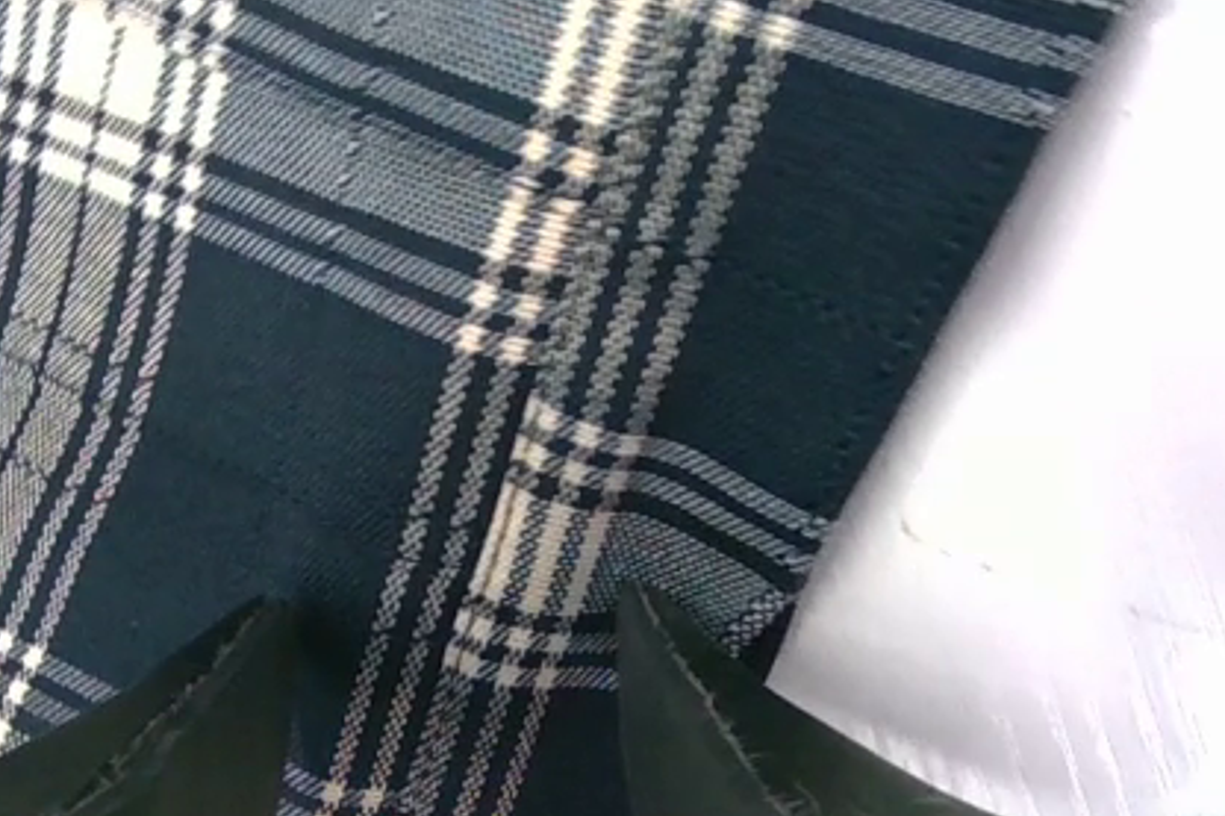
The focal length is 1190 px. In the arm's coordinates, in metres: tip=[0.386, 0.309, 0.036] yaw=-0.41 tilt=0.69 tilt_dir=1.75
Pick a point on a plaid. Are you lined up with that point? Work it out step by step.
Plaid: pixel (416, 195)
Spot straight below the gripper: (465, 598)
Gap right in the image ≈ -0.008 m
Gap up in the image ≈ 0.051 m
Image right, in the arm's axes = (cos(yaw), sin(yaw)) = (cos(-0.41), sin(-0.41)) = (0.917, -0.399)
Image up, in the arm's axes = (-sin(yaw), cos(yaw)) = (0.399, 0.917)
Move = gap right * image right + gap up * image up = -0.008 * (0.917, -0.399) + 0.051 * (0.399, 0.917) = (0.013, 0.050) m
Target = tip + move = (0.386, 0.309) + (0.013, 0.050) = (0.399, 0.359) m
Distance to move = sqrt(0.013^2 + 0.050^2) = 0.052 m
Lined up (within 0.02 m)? 0.052 >= 0.02, so no
